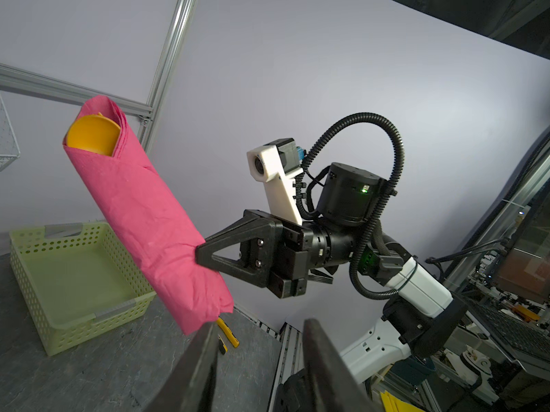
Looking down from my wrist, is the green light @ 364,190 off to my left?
no
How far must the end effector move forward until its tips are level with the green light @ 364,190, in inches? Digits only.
7
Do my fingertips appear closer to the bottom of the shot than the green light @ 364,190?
yes
